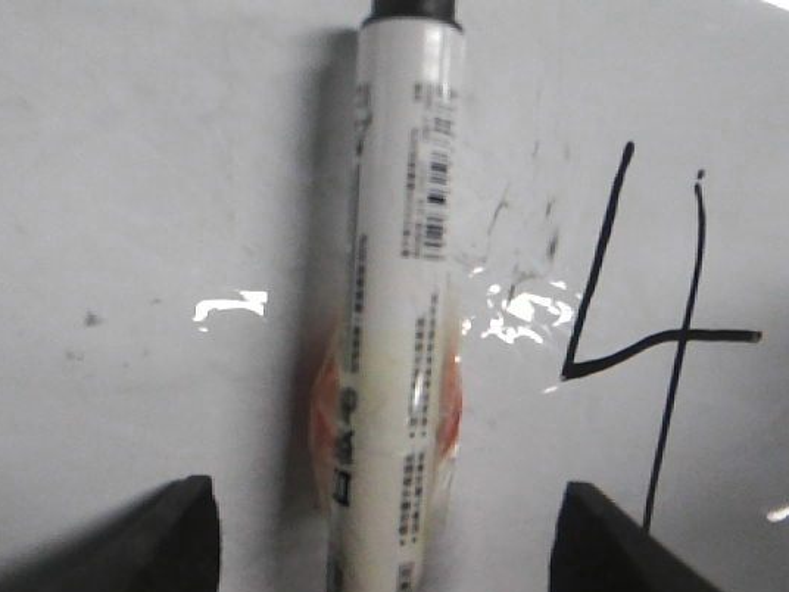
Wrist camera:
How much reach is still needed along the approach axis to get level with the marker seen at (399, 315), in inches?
0.2 inches
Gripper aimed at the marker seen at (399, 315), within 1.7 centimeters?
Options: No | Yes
No
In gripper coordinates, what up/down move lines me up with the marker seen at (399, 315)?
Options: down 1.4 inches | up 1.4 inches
up 1.4 inches
